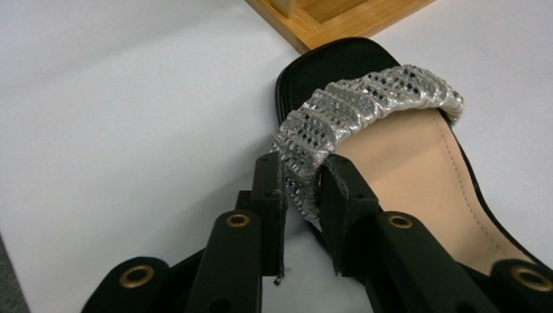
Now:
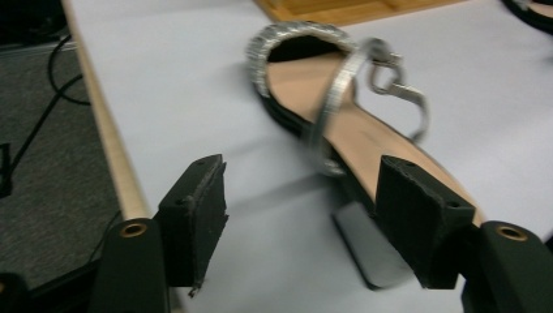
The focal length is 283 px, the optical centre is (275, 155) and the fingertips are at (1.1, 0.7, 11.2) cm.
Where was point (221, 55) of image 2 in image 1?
[216, 137]
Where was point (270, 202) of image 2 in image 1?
out of view
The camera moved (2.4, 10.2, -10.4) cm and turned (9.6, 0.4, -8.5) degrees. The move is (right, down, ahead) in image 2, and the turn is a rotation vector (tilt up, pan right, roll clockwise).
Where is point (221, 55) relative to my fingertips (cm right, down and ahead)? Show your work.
Match in image 1: (216, 137)
Lens distortion: small
Corrected for the turn = (216, 137) rotated by (-9.6, -0.4, 8.5) degrees = (214, 176)
Parallax in y = 176 - 55 = 121 px
Pixels from centre = 176 - 155 = 21 px
Depth = (focal length · move down - pixels from centre · move ahead) / parallax = (283 · 10.2 - 21 · (-10.4)) / 121 = (2886.6 - (-218.4)) / 121 = 3105 / 121 = 25.7 cm
Right of the camera = (x - centre x) · depth / focal length = (221 - 275) · 25.7 / 283 = -4.9 cm
Down from the camera = (y - centre y) · depth / focal length = (55 - 155) · 25.7 / 283 = -9.1 cm
Offset = (right, down, depth) - fingertips = (-4.9, -9.1, 25.7) - (1.1, 0.7, 11.2) = (-6.0, -9.8, 14.5) cm
Between the fingers? no
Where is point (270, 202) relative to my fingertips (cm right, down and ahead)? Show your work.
Match in image 1: out of view, so can't triangulate
Depth by eye ≈ 18.3 cm
Right of the camera = (x - centre x) · depth / focal length = (270 - 275) · 18.3 / 283 = -0.3 cm
Down from the camera = (y - centre y) · depth / focal length = (202 - 155) · 18.3 / 283 = 3.0 cm
Offset = (right, down, depth) - fingertips = (-0.3, 3.0, 18.3) - (1.1, 0.7, 11.2) = (-1.4, 2.3, 7.1) cm
Between the fingers? no
